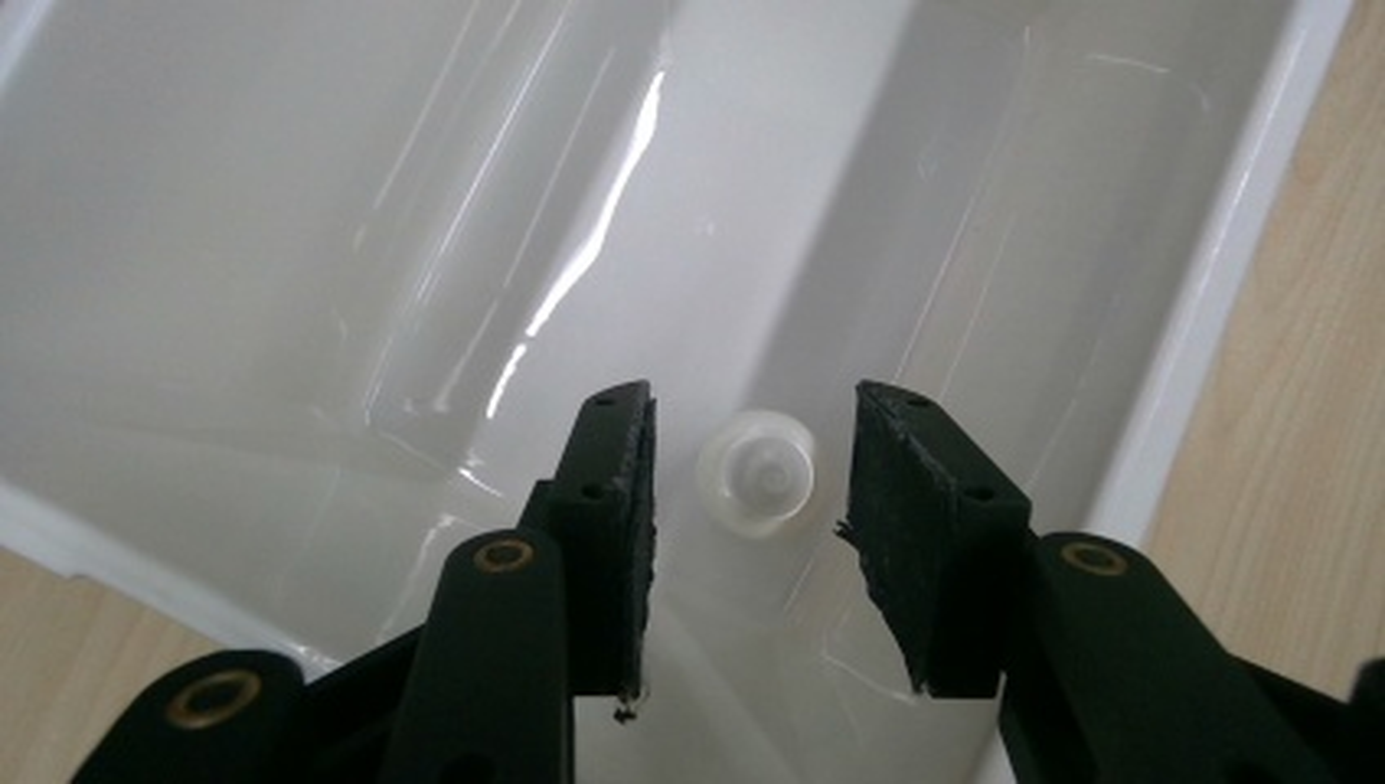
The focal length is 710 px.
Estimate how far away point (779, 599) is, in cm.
21.6
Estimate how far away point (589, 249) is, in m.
0.231
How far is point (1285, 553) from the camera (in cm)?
21.3
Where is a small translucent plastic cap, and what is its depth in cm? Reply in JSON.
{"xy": [756, 452], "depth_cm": 22.1}
